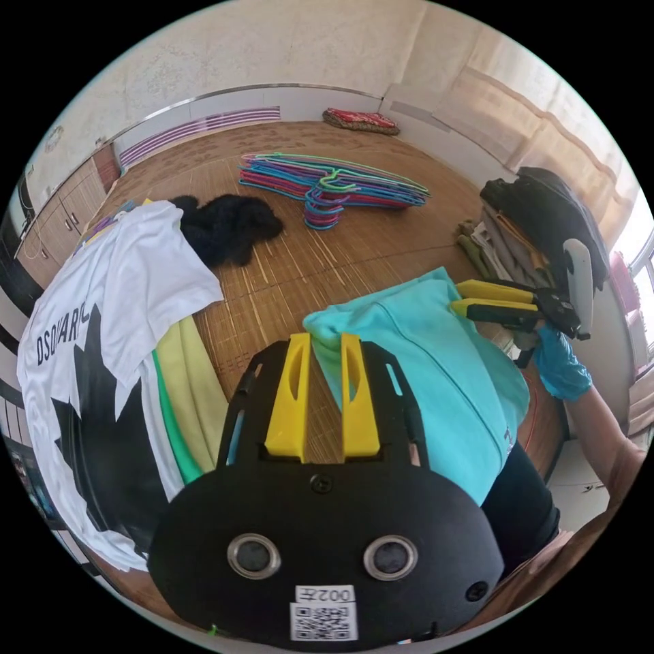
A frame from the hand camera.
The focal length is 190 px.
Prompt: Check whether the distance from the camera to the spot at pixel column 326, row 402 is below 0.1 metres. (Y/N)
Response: N

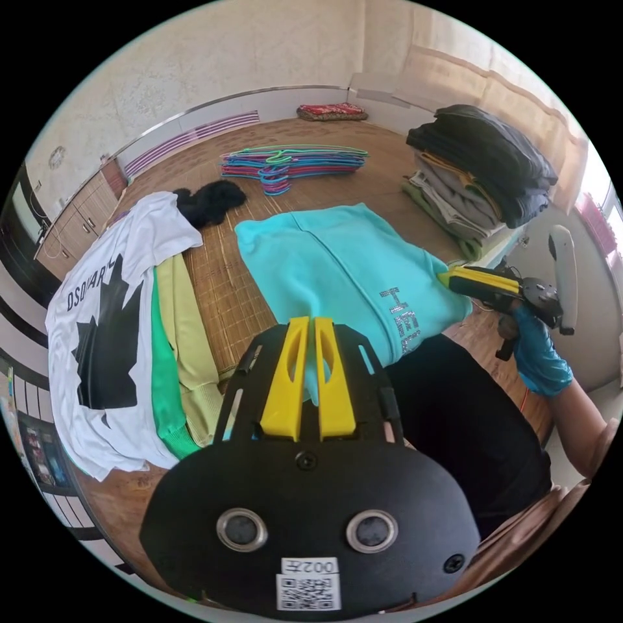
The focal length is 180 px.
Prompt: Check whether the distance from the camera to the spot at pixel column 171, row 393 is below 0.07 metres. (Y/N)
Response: N

